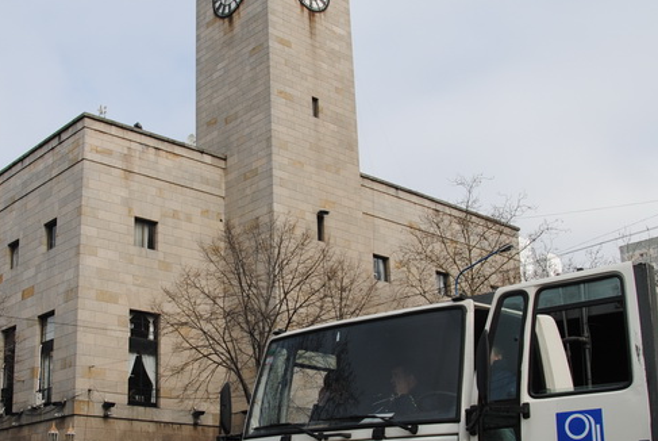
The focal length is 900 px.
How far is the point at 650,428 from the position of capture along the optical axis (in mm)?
6625

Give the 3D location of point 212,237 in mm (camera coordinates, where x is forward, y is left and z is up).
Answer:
(35445, 4595, -666)

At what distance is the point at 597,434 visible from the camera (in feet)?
21.7

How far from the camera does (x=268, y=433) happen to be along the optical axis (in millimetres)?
7417

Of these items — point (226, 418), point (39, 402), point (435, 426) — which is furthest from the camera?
point (39, 402)

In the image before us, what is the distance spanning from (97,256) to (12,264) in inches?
259

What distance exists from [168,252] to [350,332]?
27.0 m

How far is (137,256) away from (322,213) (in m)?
7.69

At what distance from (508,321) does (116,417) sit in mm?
25749

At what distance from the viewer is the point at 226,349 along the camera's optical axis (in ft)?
96.6

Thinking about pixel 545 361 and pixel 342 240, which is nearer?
pixel 545 361

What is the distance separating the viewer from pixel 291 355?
25.6ft

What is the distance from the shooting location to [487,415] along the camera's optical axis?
6.52 m

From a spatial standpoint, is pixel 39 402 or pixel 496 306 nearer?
pixel 496 306

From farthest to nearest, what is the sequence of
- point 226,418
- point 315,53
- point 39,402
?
point 315,53 > point 39,402 > point 226,418

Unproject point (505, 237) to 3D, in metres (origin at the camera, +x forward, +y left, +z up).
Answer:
(42.35, -8.10, -0.80)

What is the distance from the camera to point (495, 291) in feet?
23.8

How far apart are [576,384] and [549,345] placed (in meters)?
0.35

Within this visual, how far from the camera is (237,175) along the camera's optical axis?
1422 inches

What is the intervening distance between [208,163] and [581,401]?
100 feet

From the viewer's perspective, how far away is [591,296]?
714 cm

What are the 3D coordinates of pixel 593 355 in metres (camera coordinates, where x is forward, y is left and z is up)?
(6.94, -1.99, -1.02)

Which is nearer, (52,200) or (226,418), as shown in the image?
(226,418)
